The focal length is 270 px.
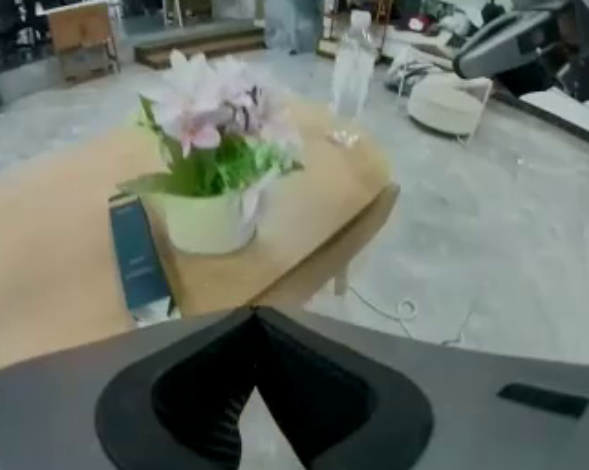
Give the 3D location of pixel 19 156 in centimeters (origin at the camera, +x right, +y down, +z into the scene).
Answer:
(-161.2, -38.7, 111.0)

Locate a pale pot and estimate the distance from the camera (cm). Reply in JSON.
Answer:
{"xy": [213, 214], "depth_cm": 25.6}

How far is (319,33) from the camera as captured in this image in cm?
270.1

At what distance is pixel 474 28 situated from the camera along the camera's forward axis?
1848mm

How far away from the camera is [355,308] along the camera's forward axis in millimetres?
788

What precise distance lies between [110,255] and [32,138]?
1.870 m

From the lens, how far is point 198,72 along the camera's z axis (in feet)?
0.637

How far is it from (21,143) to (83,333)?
192.9 cm

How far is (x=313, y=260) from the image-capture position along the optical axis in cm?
34.3

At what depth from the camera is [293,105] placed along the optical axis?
0.595 metres

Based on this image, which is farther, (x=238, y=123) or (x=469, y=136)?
(x=469, y=136)

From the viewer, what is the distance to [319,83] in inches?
79.64

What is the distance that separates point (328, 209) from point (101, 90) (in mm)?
2501

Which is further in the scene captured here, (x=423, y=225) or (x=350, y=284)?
(x=423, y=225)

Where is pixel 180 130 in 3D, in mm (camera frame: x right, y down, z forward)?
(-87, -78, 187)

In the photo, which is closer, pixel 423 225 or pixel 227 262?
pixel 227 262

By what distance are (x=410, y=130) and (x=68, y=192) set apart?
1.696 m

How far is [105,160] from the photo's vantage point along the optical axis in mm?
406
